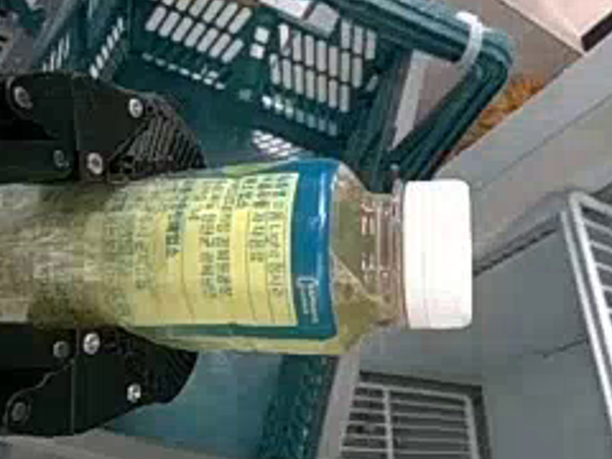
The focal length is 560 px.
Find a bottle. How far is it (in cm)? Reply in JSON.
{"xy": [248, 258], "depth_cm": 13.9}
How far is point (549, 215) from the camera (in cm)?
42.8
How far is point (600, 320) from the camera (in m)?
0.342
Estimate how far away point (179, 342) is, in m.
0.162
